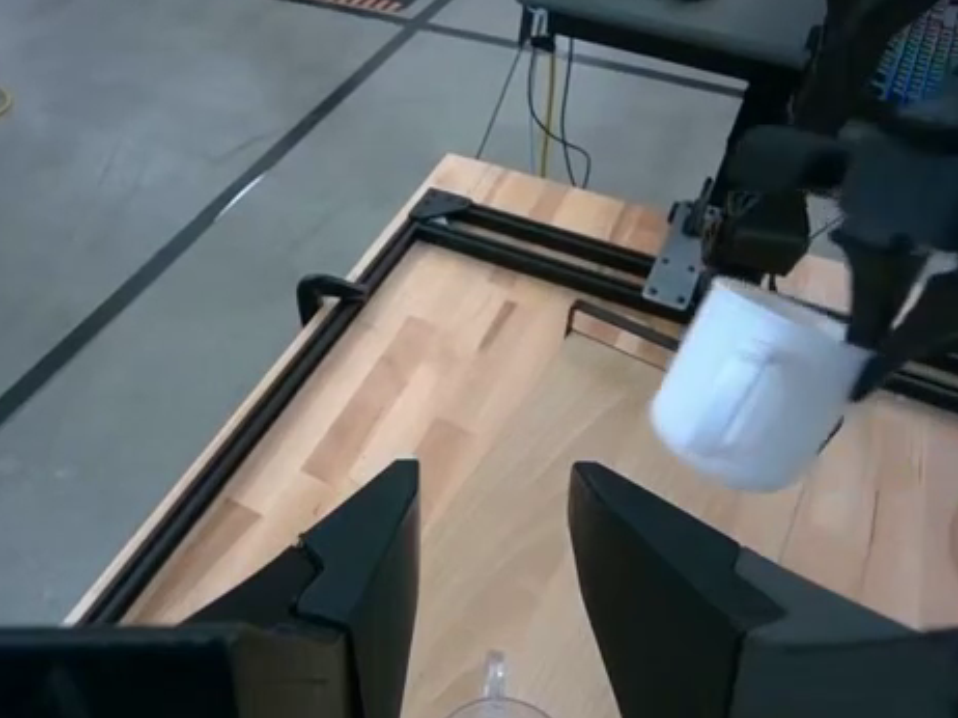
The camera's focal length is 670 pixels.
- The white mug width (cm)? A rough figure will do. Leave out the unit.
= 9
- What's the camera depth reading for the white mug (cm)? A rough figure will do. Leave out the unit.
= 33
